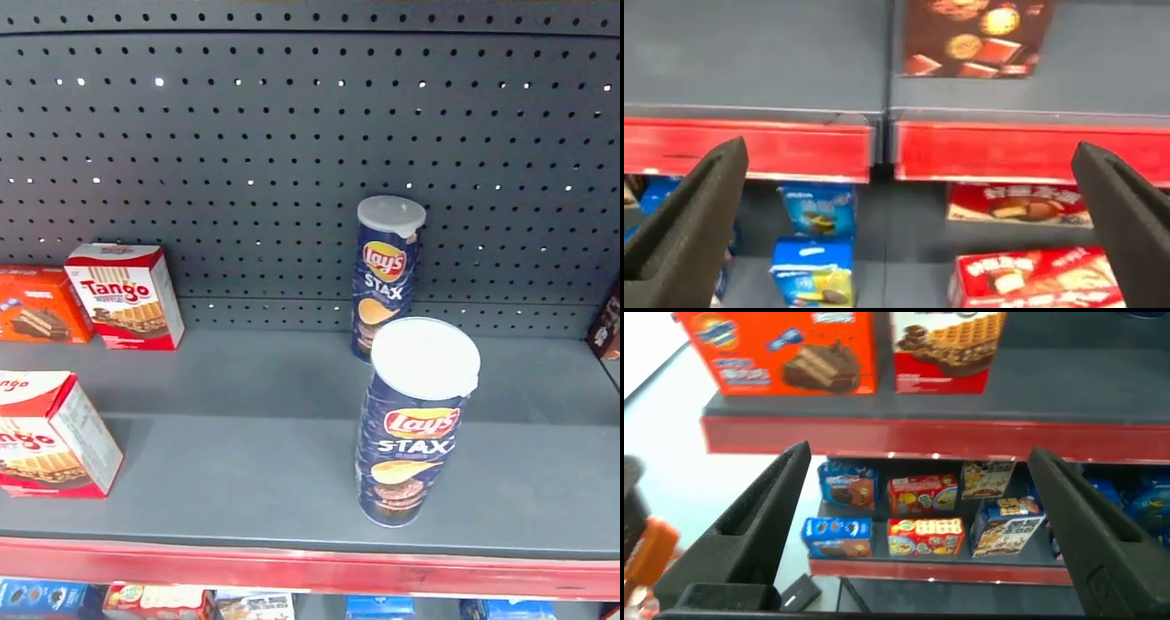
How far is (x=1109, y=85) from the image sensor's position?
315 millimetres

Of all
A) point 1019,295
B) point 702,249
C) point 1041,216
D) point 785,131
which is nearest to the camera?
point 702,249

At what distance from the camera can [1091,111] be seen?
0.298m

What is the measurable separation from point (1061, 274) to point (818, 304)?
0.319 meters

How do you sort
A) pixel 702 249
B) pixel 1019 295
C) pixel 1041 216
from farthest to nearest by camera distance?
pixel 1041 216 → pixel 1019 295 → pixel 702 249

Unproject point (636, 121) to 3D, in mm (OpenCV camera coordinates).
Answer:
(-171, -21, 274)

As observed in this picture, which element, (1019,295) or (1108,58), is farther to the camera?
(1019,295)

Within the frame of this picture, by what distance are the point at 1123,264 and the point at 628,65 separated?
1.100 feet

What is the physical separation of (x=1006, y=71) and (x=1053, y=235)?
0.445 meters

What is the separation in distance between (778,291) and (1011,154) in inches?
16.92

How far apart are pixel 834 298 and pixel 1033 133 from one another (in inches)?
14.95

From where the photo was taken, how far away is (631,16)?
0.345 meters

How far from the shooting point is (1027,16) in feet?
0.918

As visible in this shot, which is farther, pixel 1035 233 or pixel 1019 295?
pixel 1035 233

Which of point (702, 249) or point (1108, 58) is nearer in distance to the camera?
point (702, 249)

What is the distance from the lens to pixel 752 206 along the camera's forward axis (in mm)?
686

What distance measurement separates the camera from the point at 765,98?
0.290m

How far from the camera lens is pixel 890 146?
0.965 ft

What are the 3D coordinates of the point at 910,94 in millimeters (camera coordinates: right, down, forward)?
(9, -42, 300)

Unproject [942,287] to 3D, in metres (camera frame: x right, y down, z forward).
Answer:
(0.067, 0.196, 0.620)

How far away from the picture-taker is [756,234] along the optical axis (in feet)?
2.142

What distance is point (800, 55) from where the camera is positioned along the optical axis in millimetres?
322

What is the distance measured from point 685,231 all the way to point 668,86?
246 millimetres
